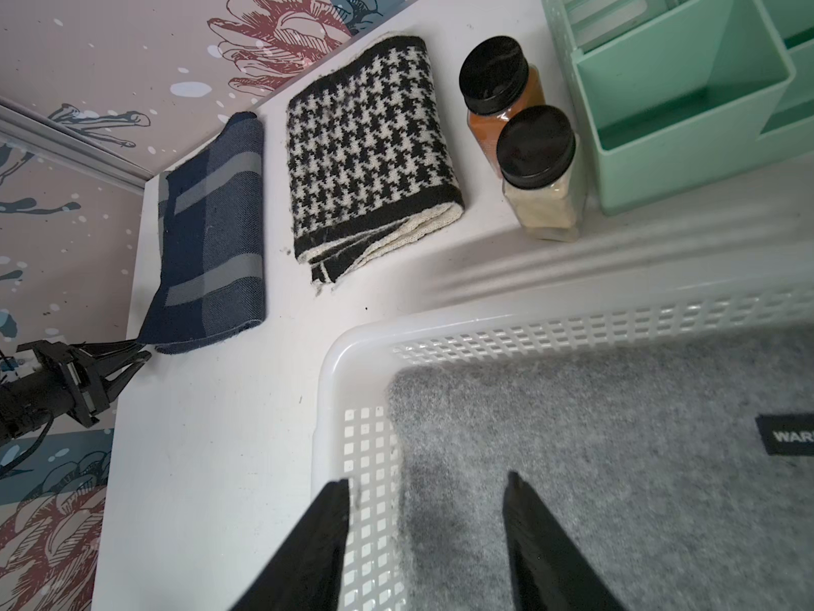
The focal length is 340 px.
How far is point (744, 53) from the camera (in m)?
0.186
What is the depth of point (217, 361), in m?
0.464
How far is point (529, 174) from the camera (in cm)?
19.3
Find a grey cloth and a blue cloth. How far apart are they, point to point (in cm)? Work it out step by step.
Grey cloth: pixel (701, 523), depth ≈ 17.4 cm
Blue cloth: pixel (209, 300), depth ≈ 46.4 cm
Gap in the image plane ≈ 44.4 cm
Depth gap = 46.4 - 17.4 = 29.0 cm
Distance = √(gap in the image plane² + depth gap²) = √(44.4² + 29.0²) = 53.0 cm
